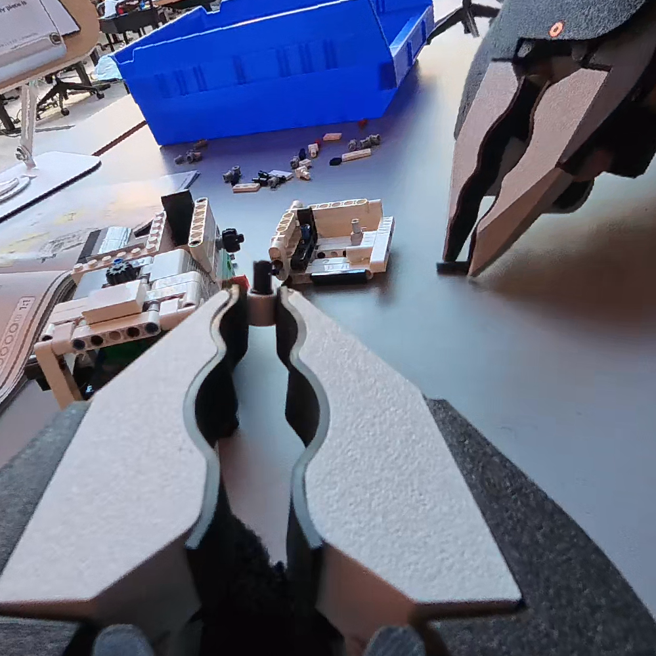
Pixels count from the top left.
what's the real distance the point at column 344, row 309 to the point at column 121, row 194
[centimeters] 32.8
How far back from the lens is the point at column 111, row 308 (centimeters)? 21.0
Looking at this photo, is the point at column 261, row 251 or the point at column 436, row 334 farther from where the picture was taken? point at column 261, row 251
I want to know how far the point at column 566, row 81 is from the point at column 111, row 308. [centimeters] 22.5
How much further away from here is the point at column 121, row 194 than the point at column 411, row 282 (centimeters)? 20.5
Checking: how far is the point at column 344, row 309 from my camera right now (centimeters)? 29.6
